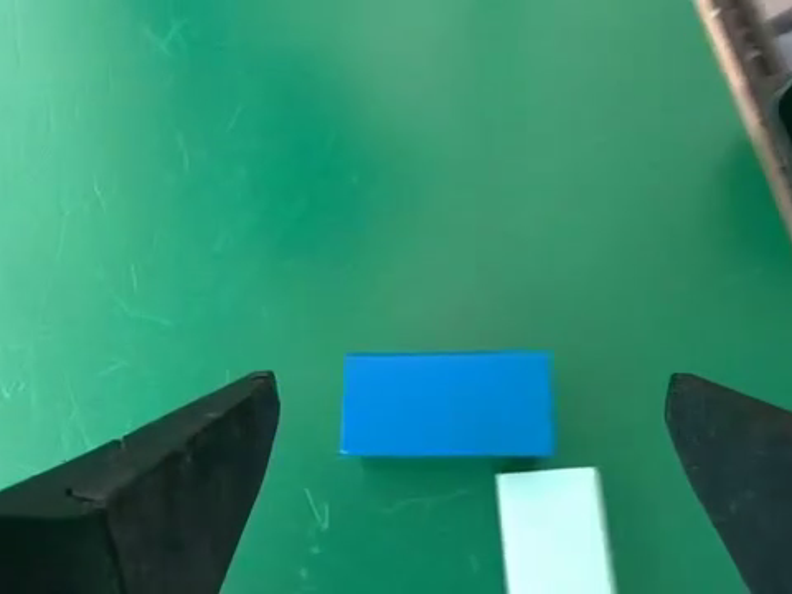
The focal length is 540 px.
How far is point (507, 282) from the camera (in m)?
0.186
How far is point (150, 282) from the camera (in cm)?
19.1
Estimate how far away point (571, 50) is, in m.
0.211
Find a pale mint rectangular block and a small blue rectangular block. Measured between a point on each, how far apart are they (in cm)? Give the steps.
Pale mint rectangular block: pixel (556, 528), depth ≈ 14.9 cm
Small blue rectangular block: pixel (447, 405), depth ≈ 14.4 cm
Offset across the image ≈ 4.7 cm
Depth offset = 14.9 − 14.4 = 0.5 cm
Distance = √(offset across the image² + depth offset²) = √(4.7² + 0.5²) = 4.7 cm
